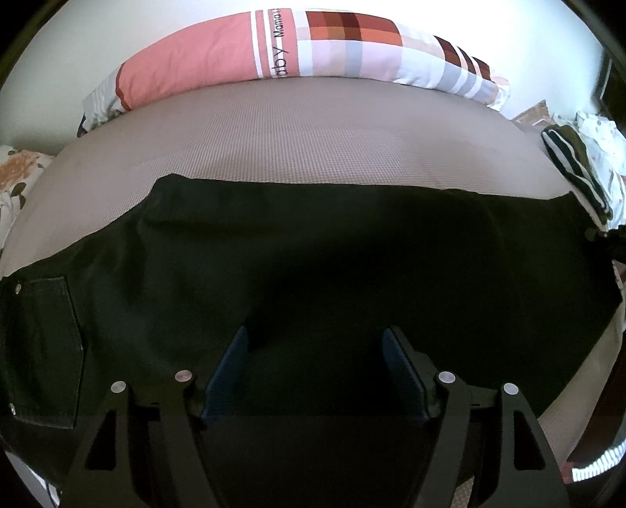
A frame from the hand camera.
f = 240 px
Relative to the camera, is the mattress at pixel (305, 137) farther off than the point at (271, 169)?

Yes.

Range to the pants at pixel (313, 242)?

13.9 cm.

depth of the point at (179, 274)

12.6 cm.

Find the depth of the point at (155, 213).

14.4 cm.

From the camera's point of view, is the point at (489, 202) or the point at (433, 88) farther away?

The point at (433, 88).

